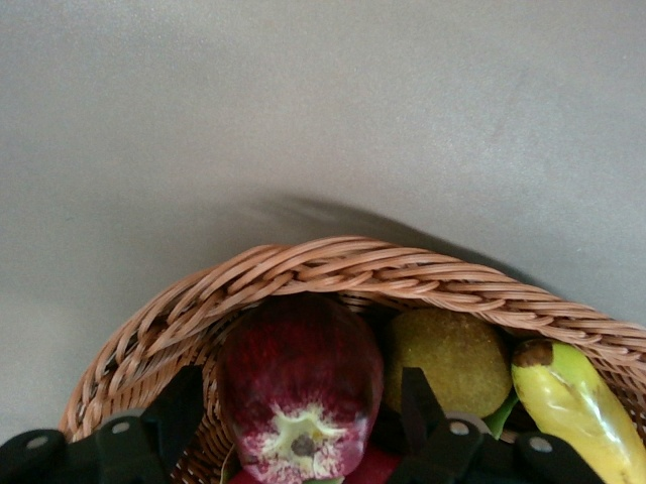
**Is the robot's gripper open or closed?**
Open

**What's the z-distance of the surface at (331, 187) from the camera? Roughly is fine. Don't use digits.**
eight inches

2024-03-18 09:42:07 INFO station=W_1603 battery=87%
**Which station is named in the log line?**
W_1603

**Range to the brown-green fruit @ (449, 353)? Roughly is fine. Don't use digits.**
seven inches

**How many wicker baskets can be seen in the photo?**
One

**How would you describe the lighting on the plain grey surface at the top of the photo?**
Soft and fairly dim

